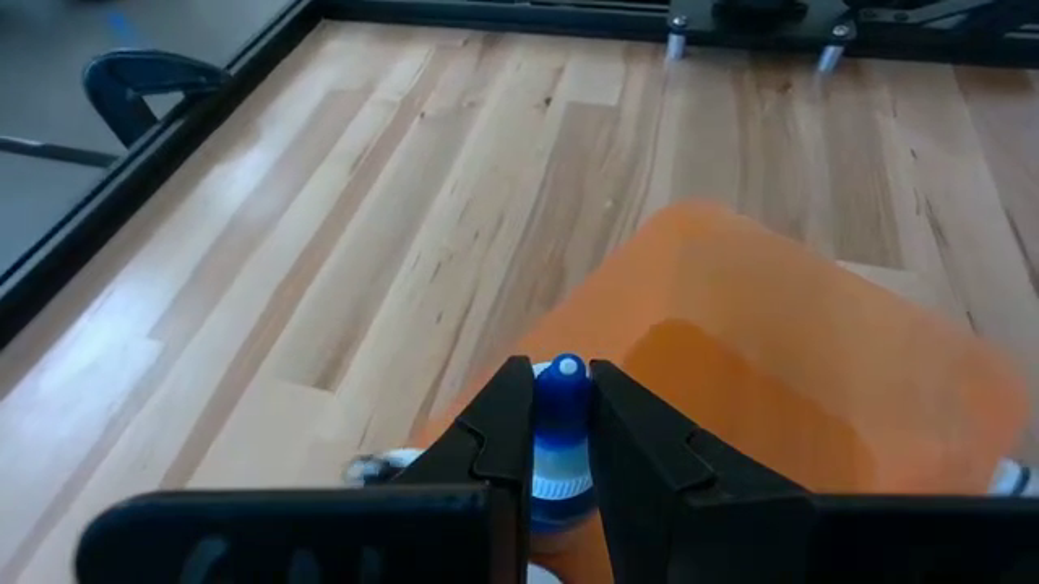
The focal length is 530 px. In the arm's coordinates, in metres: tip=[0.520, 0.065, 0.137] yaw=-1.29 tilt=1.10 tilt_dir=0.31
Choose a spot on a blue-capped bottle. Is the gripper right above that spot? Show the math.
Blue-capped bottle: at (559, 425)
Going straight down, the gripper lands at: (571, 558)
Offset right in the picture ≈ -0.003 m
Offset up in the picture ≈ -0.010 m, after correcting for the viewing angle (in raw pixels, the point is above the landing spot)
Picture right, in the arm's axes = (cos(yaw), sin(yaw)) = (cos(-1.29), sin(-1.29)) = (0.277, -0.961)
Picture up, in the arm's axes = (-sin(yaw), cos(yaw)) = (0.961, 0.277)
Move = offset right × picture right + offset up × picture up = -0.003 × (0.277, -0.961) + (-0.010) × (0.961, 0.277) = (-0.010, 0.000) m
Goal = tip + move = (0.520, 0.065) + (-0.010, 0.000) = (0.510, 0.065) m
Distance to move = √((-0.010)² + 0.000²) = 0.010 m
Lined up (within 0.02 m)? 0.010 < 0.02, so yes
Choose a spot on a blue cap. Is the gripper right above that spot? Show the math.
Blue cap: at (565, 390)
Going straight down, the gripper lands at: (571, 558)
Offset right in the picture ≈ -0.002 m
Offset up in the picture ≈ -0.006 m, after correcting for the viewing angle (in raw pixels, the point is above the landing spot)
Picture right, in the arm's axes = (cos(yaw), sin(yaw)) = (cos(-1.29), sin(-1.29)) = (0.277, -0.961)
Picture up, in the arm's axes = (-sin(yaw), cos(yaw)) = (0.961, 0.277)
Move = offset right × picture right + offset up × picture up = -0.002 × (0.277, -0.961) + (-0.006) × (0.961, 0.277) = (-0.006, 0.000) m
Goal = tip + move = (0.520, 0.065) + (-0.006, 0.000) = (0.514, 0.065) m
Distance to move = √((-0.006)² + 0.000²) = 0.006 m
Lined up (within 0.02 m)? 0.006 < 0.02, so yes
